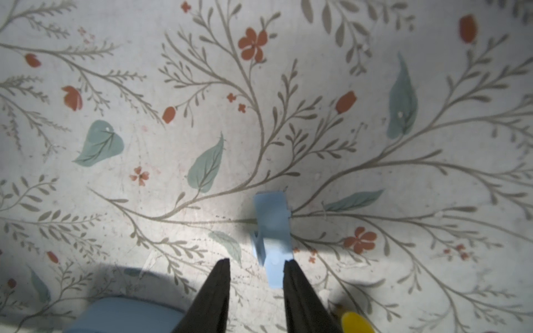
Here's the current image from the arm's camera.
fingertip plane to the loose cover located at (272, 219)	1.9 centimetres.
the loose cover located at (272, 219) lateral offset	Right by 0.7 centimetres.
